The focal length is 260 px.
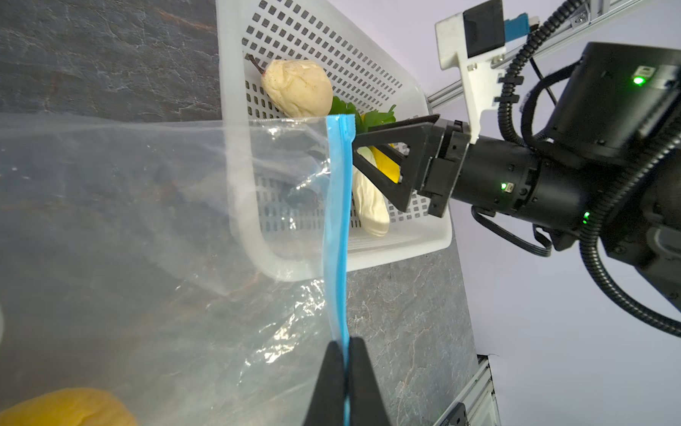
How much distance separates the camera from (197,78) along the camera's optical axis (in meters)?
0.267

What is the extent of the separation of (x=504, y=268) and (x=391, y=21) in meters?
0.624

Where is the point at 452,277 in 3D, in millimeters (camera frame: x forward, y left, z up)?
(642, -281, -150)

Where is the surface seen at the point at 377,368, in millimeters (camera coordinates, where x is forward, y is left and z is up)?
(373, -53, -210)

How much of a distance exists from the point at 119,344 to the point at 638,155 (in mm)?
373

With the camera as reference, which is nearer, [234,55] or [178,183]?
[234,55]

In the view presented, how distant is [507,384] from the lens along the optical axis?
67.2cm

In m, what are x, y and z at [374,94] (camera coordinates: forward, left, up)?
(0.437, -0.058, 0.190)

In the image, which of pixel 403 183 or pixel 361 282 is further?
pixel 361 282

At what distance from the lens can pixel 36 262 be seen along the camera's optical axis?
0.165 meters

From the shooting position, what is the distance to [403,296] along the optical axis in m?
0.461

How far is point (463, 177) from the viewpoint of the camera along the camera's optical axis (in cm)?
21.0

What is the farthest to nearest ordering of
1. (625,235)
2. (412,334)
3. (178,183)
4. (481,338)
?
1. (481,338)
2. (412,334)
3. (178,183)
4. (625,235)

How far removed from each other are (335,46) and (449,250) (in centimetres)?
52.4

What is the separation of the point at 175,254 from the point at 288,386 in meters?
0.170

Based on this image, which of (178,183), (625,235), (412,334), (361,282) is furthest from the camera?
(412,334)

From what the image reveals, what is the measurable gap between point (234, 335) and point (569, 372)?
0.758 m

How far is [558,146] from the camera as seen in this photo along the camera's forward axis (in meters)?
0.188

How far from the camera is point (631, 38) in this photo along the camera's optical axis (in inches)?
21.54

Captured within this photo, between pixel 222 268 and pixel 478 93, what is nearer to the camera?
pixel 478 93

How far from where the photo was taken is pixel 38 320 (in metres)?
0.161

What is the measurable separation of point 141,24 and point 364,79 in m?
0.280

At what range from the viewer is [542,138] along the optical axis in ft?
0.645
